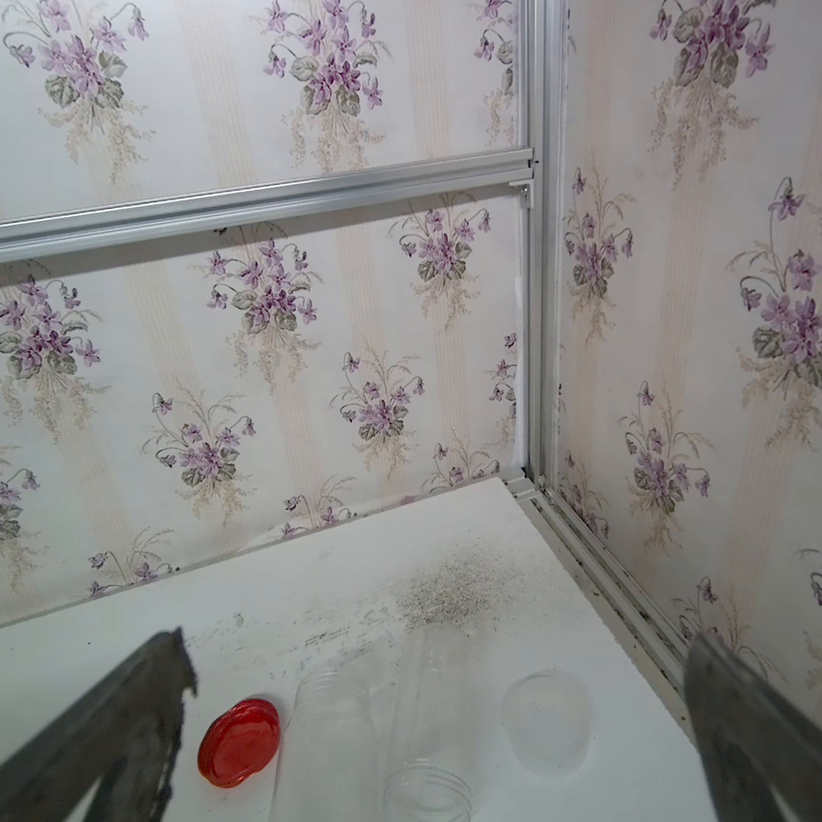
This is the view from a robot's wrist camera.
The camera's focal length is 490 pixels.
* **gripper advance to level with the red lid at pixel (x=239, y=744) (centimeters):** 17.8
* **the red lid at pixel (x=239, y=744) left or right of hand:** left
